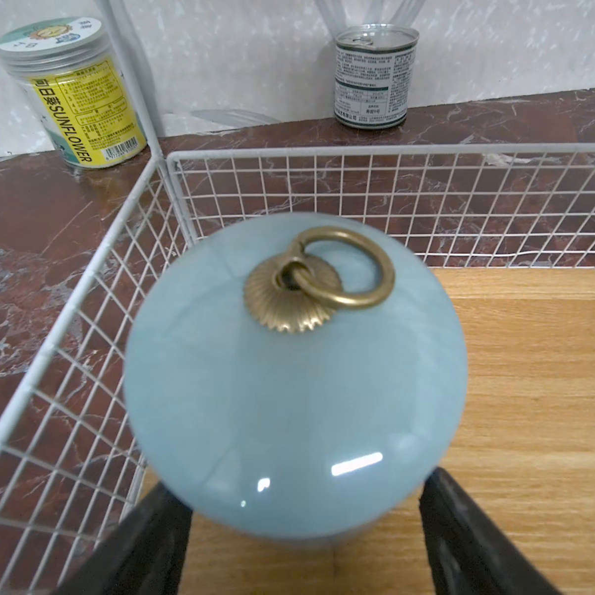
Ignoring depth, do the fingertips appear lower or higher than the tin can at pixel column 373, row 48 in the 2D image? lower
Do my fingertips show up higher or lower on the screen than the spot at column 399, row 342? lower
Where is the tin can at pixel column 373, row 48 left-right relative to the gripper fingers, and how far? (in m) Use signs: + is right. +0.056
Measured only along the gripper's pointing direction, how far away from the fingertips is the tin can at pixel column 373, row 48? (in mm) 274
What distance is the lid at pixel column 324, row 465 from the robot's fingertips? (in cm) 4.4
